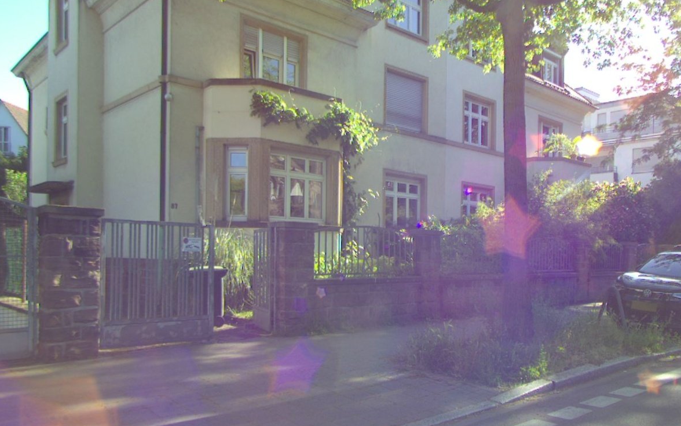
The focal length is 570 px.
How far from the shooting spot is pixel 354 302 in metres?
10.1

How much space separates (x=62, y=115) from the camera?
17.9 m

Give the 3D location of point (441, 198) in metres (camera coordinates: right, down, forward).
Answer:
(3.48, -0.48, 19.73)

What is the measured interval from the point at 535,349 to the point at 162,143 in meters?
9.54

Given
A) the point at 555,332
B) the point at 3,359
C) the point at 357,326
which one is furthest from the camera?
the point at 357,326

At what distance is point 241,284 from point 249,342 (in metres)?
3.89

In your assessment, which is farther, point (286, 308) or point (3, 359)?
point (286, 308)

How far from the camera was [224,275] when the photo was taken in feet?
38.7

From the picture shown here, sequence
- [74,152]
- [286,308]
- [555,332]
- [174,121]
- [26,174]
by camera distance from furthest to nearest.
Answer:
[26,174]
[74,152]
[174,121]
[286,308]
[555,332]

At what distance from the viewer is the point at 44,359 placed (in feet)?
22.7

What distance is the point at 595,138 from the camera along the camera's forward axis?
41364 millimetres

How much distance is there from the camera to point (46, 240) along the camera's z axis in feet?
23.0

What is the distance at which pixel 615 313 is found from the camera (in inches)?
382

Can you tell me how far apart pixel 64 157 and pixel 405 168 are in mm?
10099

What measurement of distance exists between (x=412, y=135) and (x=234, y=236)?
25.6 ft

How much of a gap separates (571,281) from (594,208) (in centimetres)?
634

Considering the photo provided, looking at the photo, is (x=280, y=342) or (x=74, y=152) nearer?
(x=280, y=342)

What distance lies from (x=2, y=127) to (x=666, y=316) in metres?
59.6

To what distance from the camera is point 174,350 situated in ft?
24.8

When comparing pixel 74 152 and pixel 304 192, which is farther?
pixel 304 192

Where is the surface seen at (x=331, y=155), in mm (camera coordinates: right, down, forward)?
(-218, -1424, 14964)

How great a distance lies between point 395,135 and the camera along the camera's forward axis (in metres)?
18.3

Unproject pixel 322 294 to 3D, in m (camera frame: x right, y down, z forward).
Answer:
(-0.30, 1.33, 9.66)
